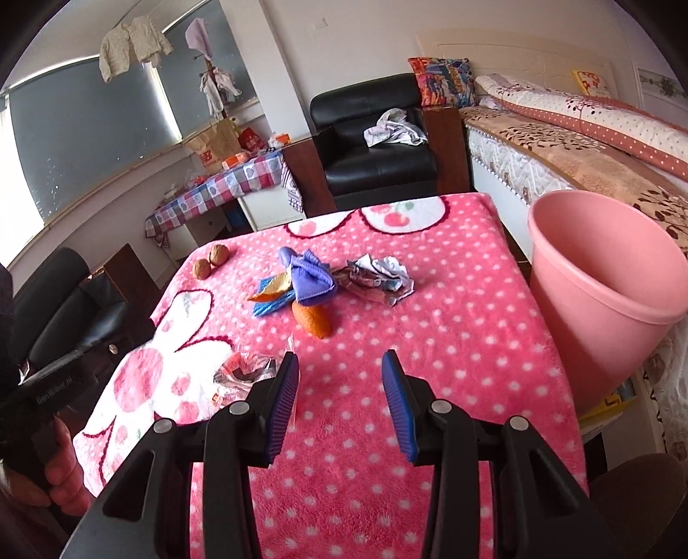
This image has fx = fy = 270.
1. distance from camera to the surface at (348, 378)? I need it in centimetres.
About 18.8 cm
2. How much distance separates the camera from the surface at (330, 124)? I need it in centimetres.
About 149.0 cm
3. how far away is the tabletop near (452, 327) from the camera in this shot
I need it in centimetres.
About 19.0 cm
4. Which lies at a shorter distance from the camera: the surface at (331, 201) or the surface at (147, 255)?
The surface at (331, 201)
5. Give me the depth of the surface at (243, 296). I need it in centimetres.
About 31.1 cm
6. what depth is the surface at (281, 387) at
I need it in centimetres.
About 9.3 cm
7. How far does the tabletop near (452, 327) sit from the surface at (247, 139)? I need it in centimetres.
About 210.0 cm
